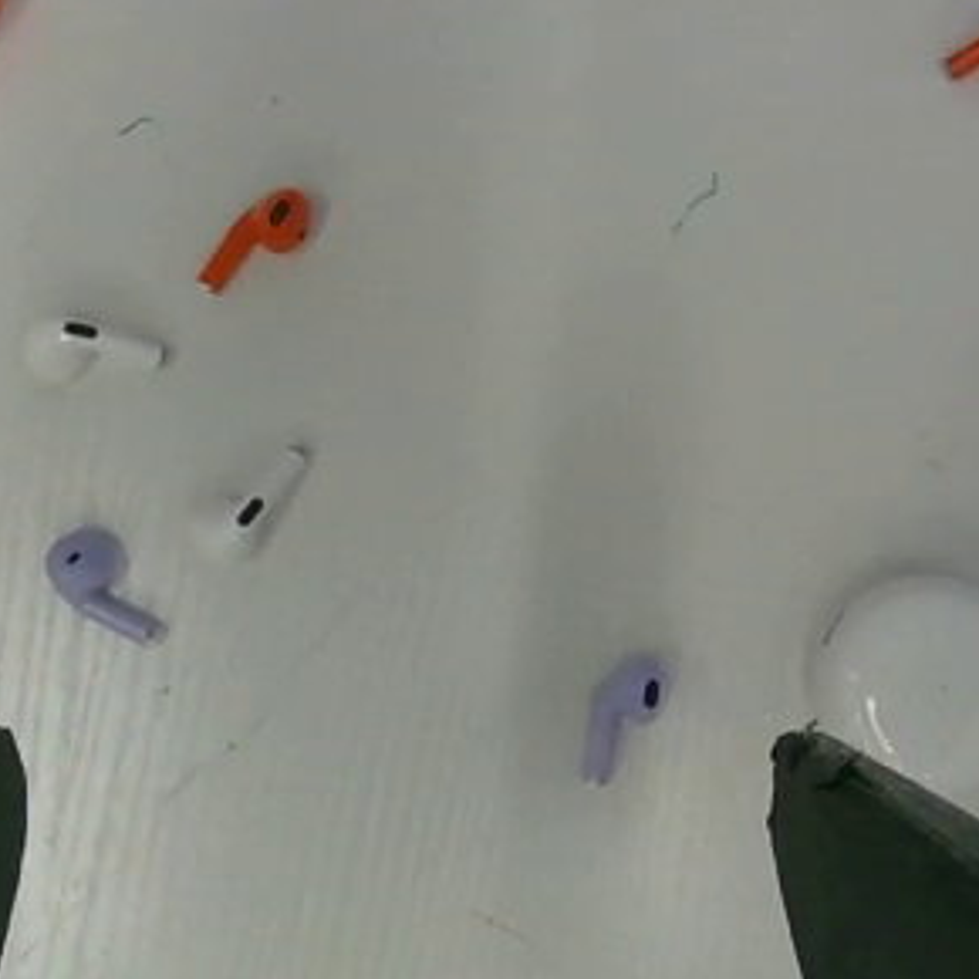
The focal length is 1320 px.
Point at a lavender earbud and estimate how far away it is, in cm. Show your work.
Position in the image: (86, 562)
Endpoints: (71, 533), (124, 635)
Apparent size = √((124 - 71)² + (635 - 533)²) = 115 px
Real size ≈ 2.7 cm
Distance = focal length × real size / apparent size = 1320 × 2.7 / 115 = 31.0 cm
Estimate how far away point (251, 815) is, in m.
0.317
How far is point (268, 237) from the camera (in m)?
0.307
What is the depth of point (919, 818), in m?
0.112
